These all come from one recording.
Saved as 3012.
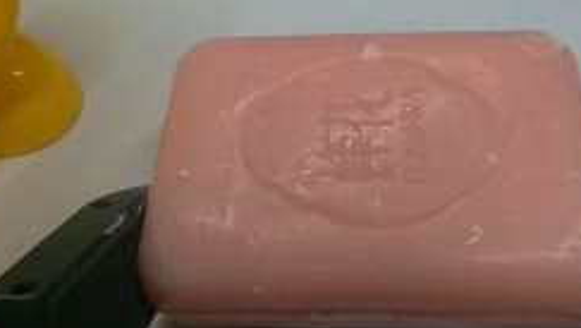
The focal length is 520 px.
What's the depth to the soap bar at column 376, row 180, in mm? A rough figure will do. The soap bar at column 376, row 180 sits about 79 mm away.
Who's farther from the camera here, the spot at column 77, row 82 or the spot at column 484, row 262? Probably the spot at column 77, row 82.
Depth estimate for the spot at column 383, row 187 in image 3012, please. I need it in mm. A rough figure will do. Close to 78 mm.
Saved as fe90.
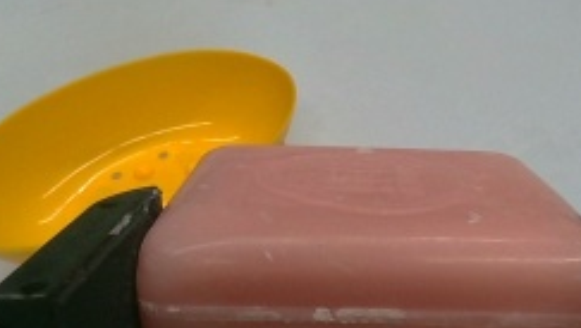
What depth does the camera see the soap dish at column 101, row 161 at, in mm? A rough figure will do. 216 mm, roughly.
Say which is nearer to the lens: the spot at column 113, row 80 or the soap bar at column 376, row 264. It looks like the soap bar at column 376, row 264 is nearer.
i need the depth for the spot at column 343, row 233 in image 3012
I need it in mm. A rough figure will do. Maybe 75 mm.
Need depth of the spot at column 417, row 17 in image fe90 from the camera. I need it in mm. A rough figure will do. It's 319 mm away.
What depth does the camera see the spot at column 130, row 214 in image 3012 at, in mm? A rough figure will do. Roughly 83 mm.
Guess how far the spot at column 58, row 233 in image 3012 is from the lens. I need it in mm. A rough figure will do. Approximately 76 mm.
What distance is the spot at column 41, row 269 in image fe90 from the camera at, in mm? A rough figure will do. Around 68 mm.
